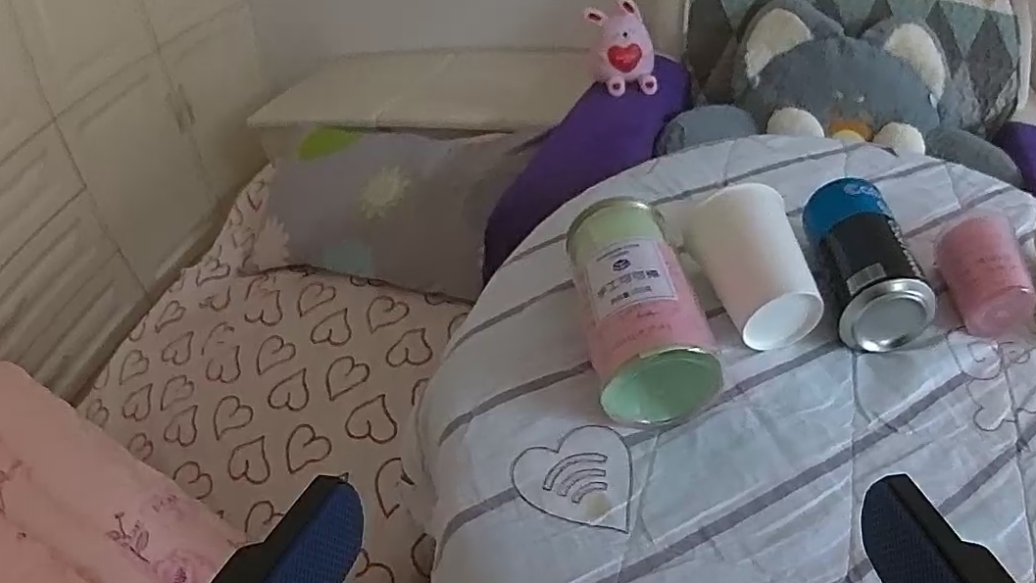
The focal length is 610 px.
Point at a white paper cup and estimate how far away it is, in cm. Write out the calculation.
Pixel: (744, 243)
Edges: (721, 190), (783, 346)
Apparent size = sqrt((783 - 721)^2 + (346 - 190)^2) = 168 px
Actual size ≈ 10.1 cm
Distance = focal length * actual size / apparent size = 610 * 10.1 / 168 = 36.7 cm
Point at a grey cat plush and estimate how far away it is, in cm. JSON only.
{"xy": [804, 79], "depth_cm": 90.5}
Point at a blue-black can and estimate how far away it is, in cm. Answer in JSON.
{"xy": [868, 274], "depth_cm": 32.2}
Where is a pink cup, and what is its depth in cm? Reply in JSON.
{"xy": [977, 257], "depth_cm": 33.6}
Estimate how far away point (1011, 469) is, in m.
0.28
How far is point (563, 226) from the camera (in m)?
0.46
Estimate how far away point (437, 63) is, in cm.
143.1
